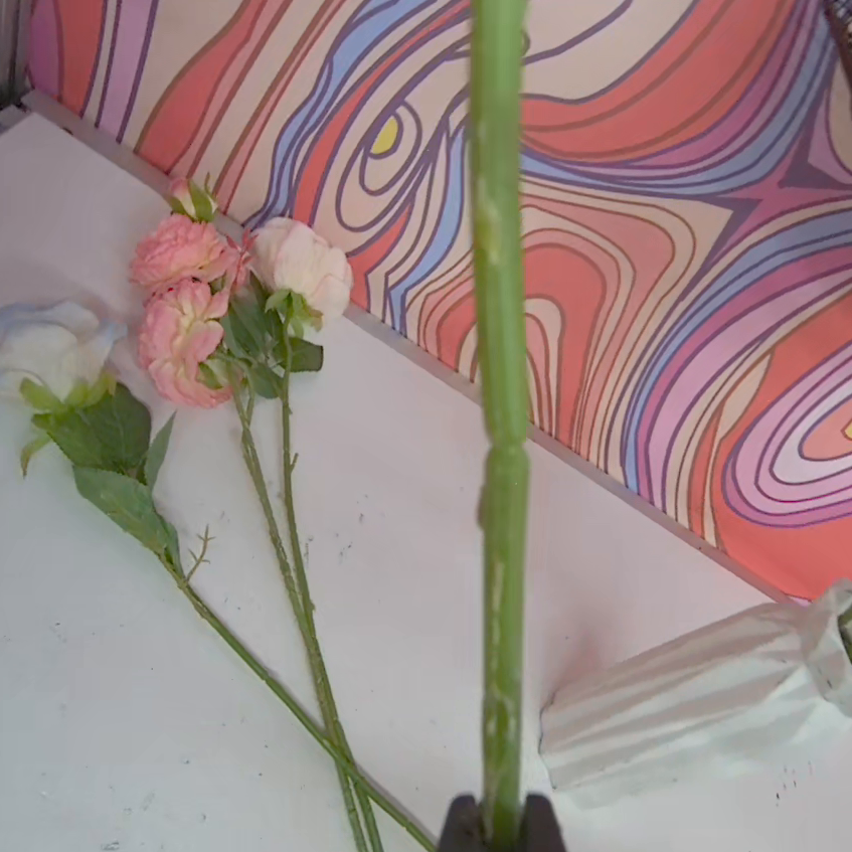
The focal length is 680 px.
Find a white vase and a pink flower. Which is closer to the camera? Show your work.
White vase: pixel (750, 686), depth ≈ 36.5 cm
Pink flower: pixel (180, 334), depth ≈ 43.2 cm
Compare the depths: 36.5 < 43.2
Answer: white vase
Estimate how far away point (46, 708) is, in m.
0.340
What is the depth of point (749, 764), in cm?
38.6
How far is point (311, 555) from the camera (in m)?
0.463
